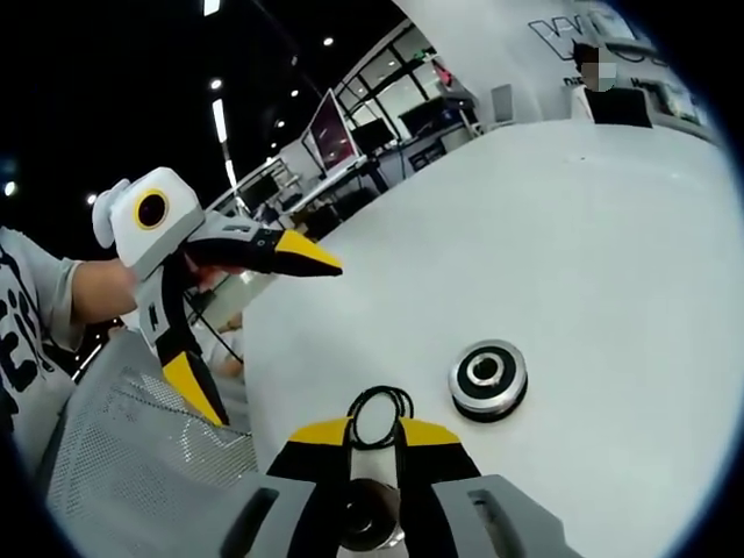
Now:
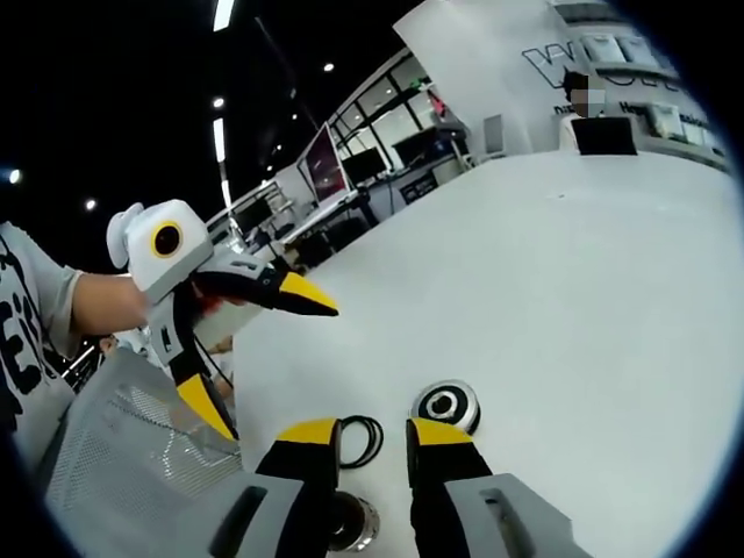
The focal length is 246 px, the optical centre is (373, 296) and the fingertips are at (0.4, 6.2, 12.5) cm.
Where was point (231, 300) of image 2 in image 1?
[227, 269]
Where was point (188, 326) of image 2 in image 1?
[180, 301]
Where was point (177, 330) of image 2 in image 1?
[165, 306]
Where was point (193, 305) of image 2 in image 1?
[187, 279]
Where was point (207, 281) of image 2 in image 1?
[199, 251]
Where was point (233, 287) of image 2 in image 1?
[226, 254]
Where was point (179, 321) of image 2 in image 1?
[168, 296]
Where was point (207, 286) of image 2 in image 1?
[200, 256]
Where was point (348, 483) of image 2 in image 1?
[372, 466]
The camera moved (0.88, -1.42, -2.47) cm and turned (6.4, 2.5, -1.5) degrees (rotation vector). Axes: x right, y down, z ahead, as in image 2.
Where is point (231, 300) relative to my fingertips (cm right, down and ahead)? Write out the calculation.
Same point in image 1: (227, 269)
Lens distortion: too large to triangulate
Estimated depth: about 19.3 cm
Right of the camera: about -12.6 cm
Down from the camera: about 0.3 cm
From the fingertips = (right, down, depth) - fingertips = (-12.6, 0.3, 19.3) - (0.4, 6.2, 12.5) = (-13.0, -5.9, 6.8) cm
Would closing now pinch that exact spot? no
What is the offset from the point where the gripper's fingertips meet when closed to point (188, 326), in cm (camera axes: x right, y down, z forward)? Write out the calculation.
Same point in image 1: (180, 301)
Lens distortion: too large to triangulate
Estimated depth: about 15.4 cm
Right of the camera: about -14.6 cm
Down from the camera: about 2.3 cm
From the fingertips = (right, down, depth) - fingertips = (-14.6, 2.3, 15.4) - (0.4, 6.2, 12.5) = (-15.0, -3.9, 2.9) cm
Would closing now pinch that exact spot? no
